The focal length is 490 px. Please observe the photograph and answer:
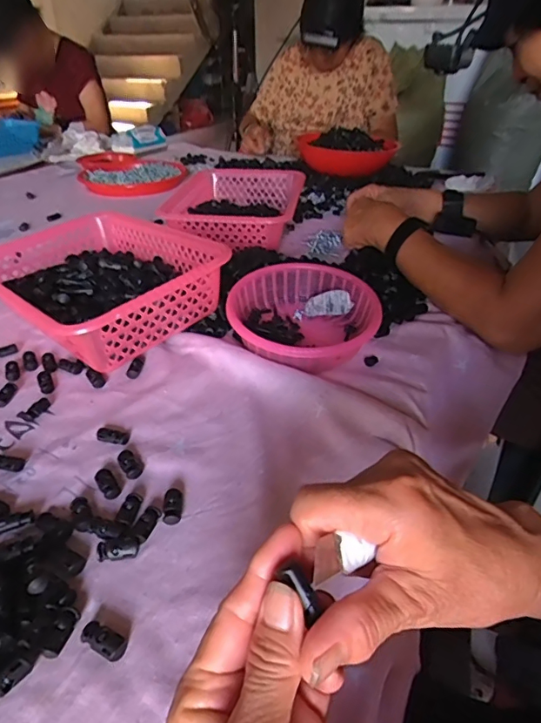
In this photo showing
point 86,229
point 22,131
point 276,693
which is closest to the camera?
point 276,693

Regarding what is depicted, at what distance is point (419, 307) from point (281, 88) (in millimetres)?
1001

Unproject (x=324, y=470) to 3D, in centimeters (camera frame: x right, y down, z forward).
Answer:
(4.6, 9.3, 41.5)

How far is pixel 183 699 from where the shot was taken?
0.199 metres

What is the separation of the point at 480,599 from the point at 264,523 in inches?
7.14

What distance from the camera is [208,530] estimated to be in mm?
363

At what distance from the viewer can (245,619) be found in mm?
210

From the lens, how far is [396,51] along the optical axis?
181.6cm

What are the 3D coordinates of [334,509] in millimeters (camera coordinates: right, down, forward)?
(29, 66, 221)

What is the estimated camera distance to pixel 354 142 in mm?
1004

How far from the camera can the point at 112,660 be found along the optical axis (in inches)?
11.28

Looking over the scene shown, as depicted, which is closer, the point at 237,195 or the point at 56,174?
the point at 237,195

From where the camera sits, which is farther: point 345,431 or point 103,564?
point 345,431

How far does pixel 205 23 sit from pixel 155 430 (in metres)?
2.366

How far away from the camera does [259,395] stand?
48.7 cm

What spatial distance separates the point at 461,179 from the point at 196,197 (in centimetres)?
56.1

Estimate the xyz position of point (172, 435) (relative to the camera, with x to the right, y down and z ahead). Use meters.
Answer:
(-0.089, 0.067, 0.447)

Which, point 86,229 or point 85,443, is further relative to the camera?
point 86,229

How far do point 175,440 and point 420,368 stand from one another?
26.7 cm

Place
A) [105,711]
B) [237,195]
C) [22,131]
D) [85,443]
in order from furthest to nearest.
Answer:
[22,131]
[237,195]
[85,443]
[105,711]

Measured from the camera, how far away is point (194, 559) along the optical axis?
344mm

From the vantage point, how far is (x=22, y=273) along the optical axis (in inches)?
25.41

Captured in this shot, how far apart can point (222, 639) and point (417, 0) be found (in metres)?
2.122
